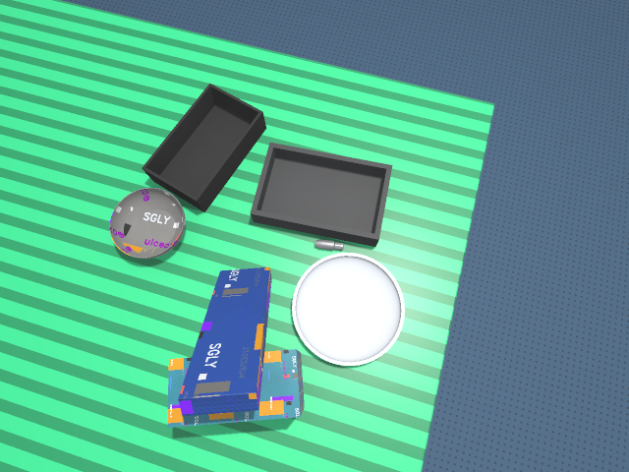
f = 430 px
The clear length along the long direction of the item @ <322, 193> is 16.4 cm.
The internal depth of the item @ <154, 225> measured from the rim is 3.1 cm.
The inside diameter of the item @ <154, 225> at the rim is 9.9 cm.
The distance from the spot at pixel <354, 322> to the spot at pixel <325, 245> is 11.1 cm.
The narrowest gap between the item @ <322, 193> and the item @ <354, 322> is 1.9 cm.
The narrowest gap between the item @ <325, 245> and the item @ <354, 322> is 0.9 cm.
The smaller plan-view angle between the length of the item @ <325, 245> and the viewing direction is 80 degrees.
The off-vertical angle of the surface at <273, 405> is 90 degrees.
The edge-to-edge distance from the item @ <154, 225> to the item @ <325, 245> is 18.1 cm.
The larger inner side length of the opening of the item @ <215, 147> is 15.5 cm.
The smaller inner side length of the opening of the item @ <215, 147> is 8.7 cm.
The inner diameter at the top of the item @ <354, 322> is 13.9 cm.
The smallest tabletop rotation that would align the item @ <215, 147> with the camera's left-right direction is 58 degrees.
